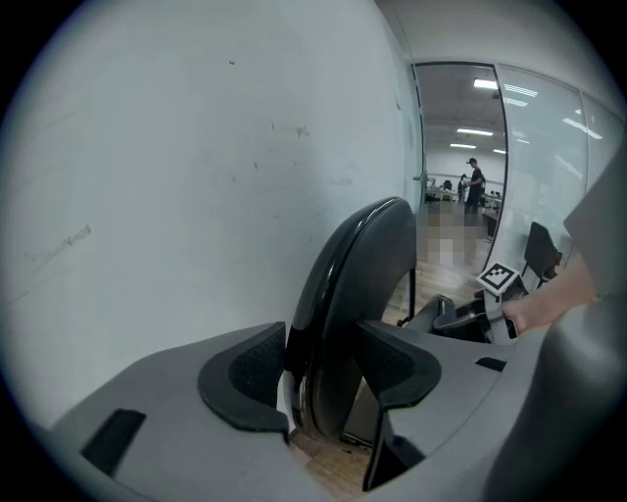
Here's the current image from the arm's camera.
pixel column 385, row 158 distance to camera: 47.7 centimetres
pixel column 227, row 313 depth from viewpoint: 16.2 centimetres
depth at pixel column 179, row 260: 11.2 centimetres
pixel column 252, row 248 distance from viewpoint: 17.4 centimetres
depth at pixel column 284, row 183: 18.8 centimetres
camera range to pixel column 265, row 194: 17.1 centimetres
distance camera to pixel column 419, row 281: 143.5 centimetres
